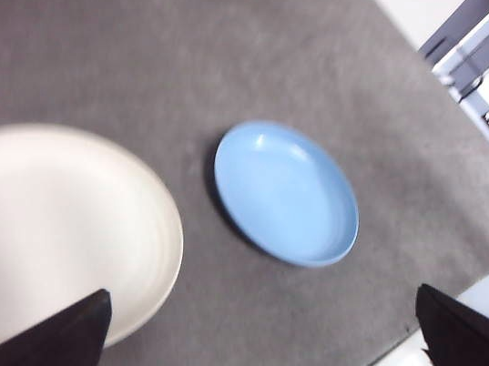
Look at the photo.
**Question:** After a vertical flip (top swapped with bottom), which half of the image would the part of the white plate at (59, 226) be in, left or right?
**Answer:** Left

**Question:** If the hand sits mid-frame, which side of it, left or right, has less room to spare because of the white plate at (59, 226)?
**Answer:** Left

